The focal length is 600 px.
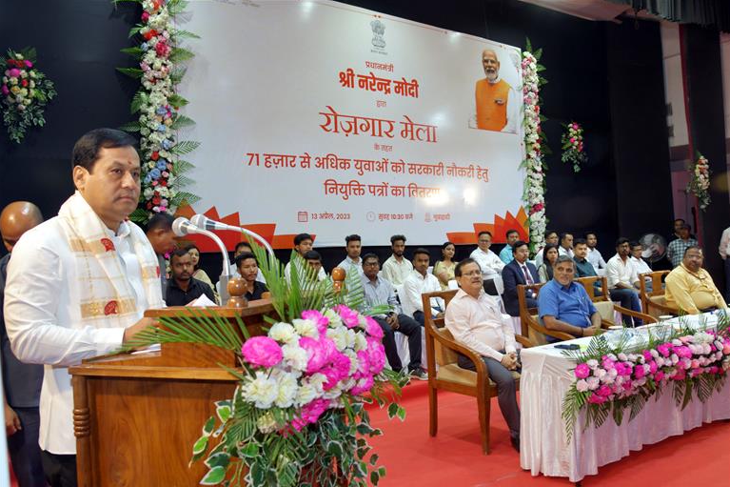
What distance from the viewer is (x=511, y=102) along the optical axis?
8.04 metres

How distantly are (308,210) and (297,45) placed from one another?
1671mm

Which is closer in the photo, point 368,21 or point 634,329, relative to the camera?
point 634,329

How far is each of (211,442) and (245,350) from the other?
213 mm

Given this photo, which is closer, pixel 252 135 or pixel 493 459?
pixel 493 459

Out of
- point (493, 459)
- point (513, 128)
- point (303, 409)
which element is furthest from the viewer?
point (513, 128)

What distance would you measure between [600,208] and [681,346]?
22.2 feet

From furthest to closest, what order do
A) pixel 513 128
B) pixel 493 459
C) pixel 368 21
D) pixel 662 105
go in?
pixel 662 105, pixel 513 128, pixel 368 21, pixel 493 459

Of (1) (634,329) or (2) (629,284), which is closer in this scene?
(1) (634,329)

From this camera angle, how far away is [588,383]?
2.65 m

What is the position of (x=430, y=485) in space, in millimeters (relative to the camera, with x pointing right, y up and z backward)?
(310, -1143, -2822)

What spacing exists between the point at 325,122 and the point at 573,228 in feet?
15.3

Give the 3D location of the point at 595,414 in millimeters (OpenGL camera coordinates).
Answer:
(1062, -786, -2755)

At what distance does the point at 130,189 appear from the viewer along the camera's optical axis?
148 cm

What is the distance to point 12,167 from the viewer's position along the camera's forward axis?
15.3 feet

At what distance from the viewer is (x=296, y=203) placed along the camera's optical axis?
19.4 feet

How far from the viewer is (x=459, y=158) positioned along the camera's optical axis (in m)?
7.43

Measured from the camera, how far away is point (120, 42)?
5233 mm

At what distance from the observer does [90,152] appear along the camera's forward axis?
145 cm

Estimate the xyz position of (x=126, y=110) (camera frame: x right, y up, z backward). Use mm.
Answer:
(-2102, 1172, -5252)

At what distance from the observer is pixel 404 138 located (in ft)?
22.7

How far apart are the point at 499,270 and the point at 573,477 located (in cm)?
463

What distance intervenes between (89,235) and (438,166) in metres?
6.02
